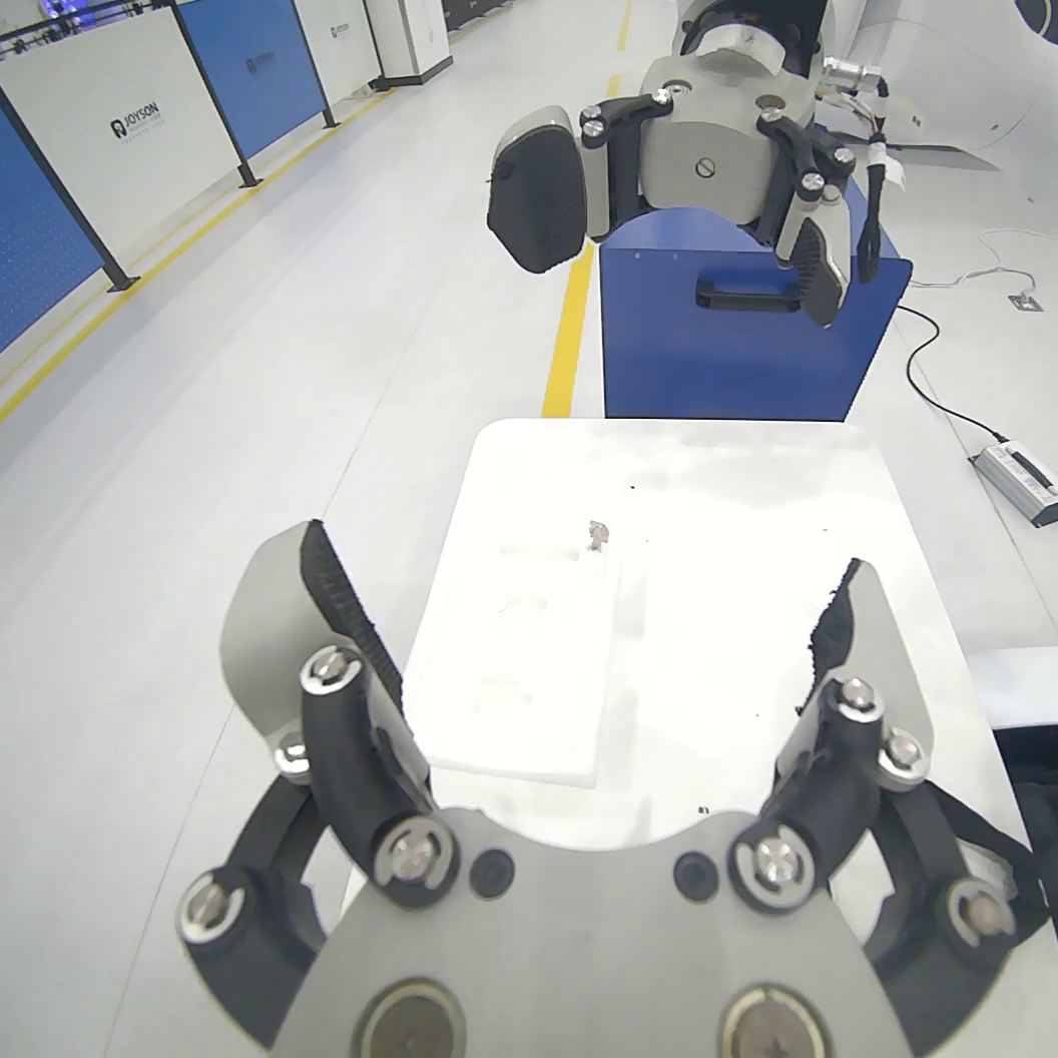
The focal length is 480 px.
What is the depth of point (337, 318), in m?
2.088
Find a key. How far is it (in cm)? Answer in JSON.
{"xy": [595, 531], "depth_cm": 57.0}
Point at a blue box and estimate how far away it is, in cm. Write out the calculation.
Pixel: (744, 332)
Opposite edges: (601, 312), (890, 319)
Size in pixels = √((890 − 601)² + (319 − 312)²) = 289 px
Physical size ≈ 40.5 cm
Distance = focal length × physical size / size in pixels = 480 × 40.5 / 289 = 67.3 cm
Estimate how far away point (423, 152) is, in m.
3.396
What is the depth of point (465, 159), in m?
3.236
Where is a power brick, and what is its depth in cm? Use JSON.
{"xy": [1024, 481], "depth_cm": 133.1}
